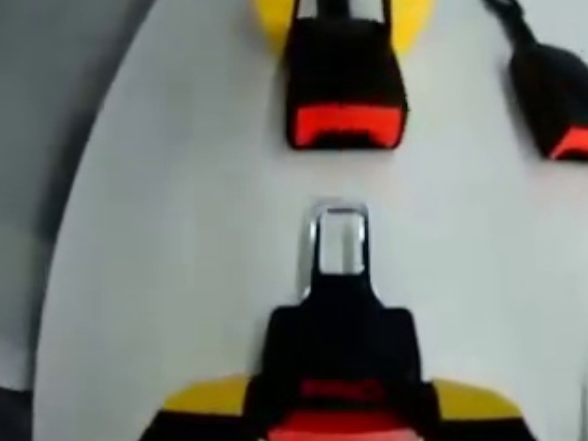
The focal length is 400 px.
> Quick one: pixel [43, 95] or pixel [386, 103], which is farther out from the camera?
pixel [43, 95]
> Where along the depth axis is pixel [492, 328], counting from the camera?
approximately 133 mm
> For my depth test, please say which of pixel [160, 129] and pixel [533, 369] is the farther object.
pixel [160, 129]
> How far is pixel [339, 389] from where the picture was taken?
approximately 106 mm
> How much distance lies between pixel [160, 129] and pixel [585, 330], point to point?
approximately 212 mm
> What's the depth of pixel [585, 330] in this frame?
approximately 129 mm
